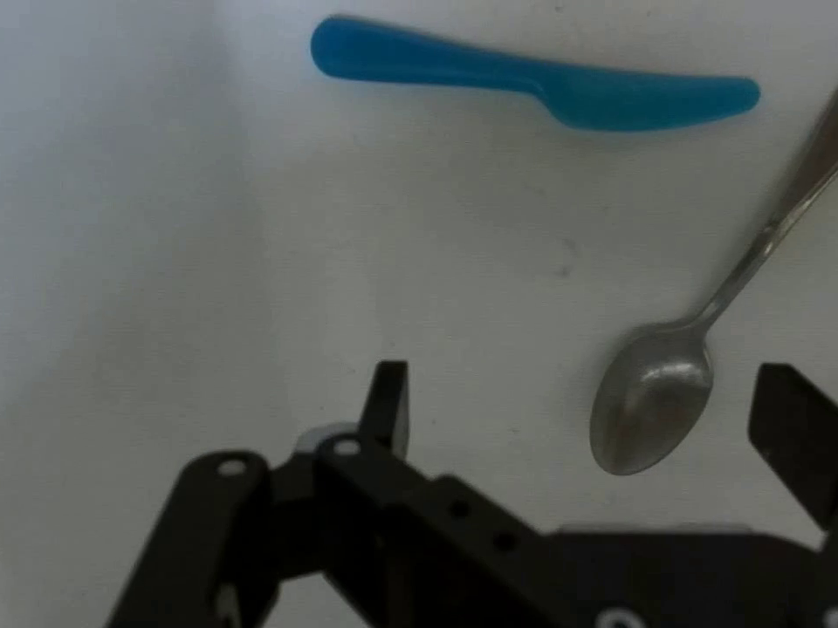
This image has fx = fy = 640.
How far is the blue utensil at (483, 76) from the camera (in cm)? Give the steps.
Real span ~ 16.6 cm
Edges: (311, 50), (736, 114)
Span in pixels = sqrt((736 - 311)**2 + (114 - 50)**2) = 430 px
Distance from the camera = focal length * real span / span in pixels = 640 * 16.6 / 430 = 24.7 cm
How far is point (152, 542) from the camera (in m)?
0.090
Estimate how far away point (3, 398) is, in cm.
34.4
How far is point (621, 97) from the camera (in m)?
0.242
